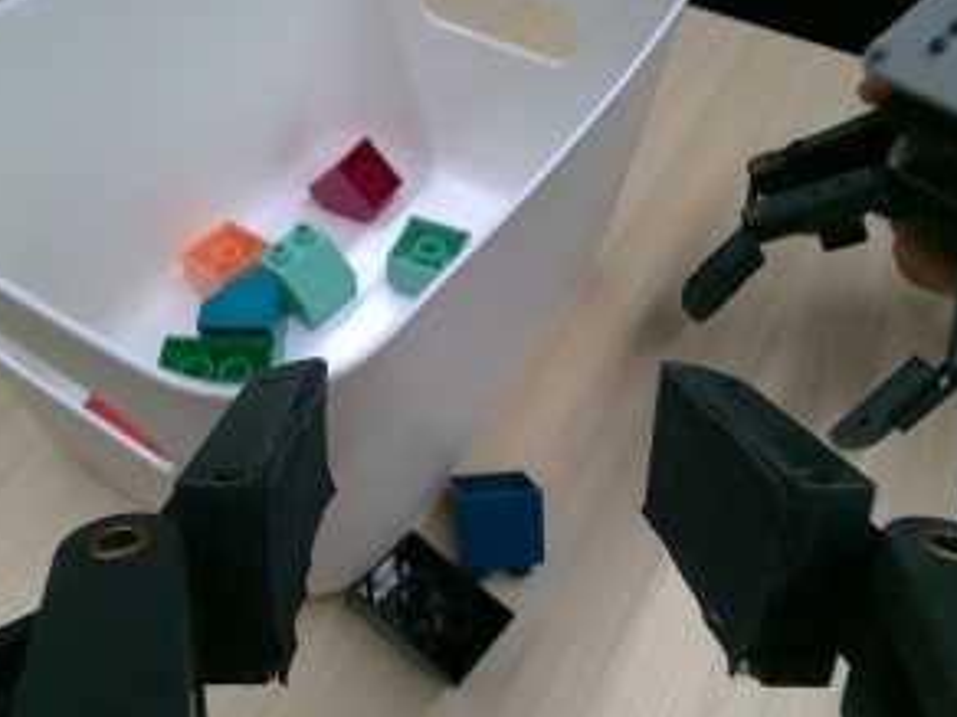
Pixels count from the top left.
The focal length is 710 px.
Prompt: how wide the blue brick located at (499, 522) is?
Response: about 32 millimeters

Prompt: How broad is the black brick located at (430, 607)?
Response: about 33 millimeters

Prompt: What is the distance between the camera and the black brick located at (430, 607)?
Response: about 245 millimeters

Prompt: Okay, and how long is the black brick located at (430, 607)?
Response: about 47 millimeters

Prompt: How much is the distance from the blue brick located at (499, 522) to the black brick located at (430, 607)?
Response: about 40 millimeters

